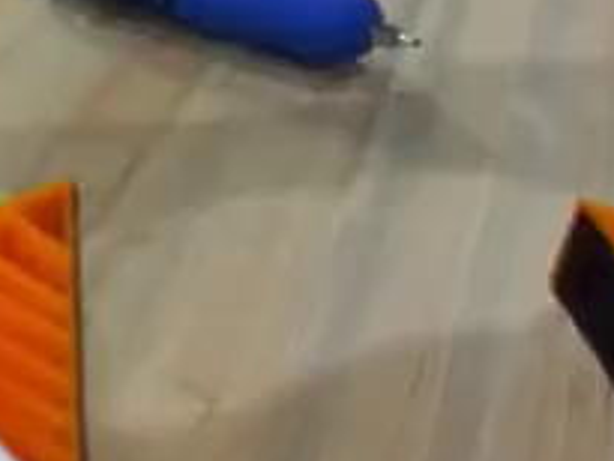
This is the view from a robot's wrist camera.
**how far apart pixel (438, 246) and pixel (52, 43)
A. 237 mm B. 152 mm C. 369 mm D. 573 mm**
A

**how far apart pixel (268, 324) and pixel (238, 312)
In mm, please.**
12 mm.

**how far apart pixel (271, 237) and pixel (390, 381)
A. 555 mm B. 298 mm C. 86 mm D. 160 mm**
C

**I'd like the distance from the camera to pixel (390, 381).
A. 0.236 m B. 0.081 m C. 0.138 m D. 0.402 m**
D

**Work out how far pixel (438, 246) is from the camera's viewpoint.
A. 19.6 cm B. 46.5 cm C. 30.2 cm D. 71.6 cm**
B

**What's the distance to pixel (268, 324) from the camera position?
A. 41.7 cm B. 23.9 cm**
A

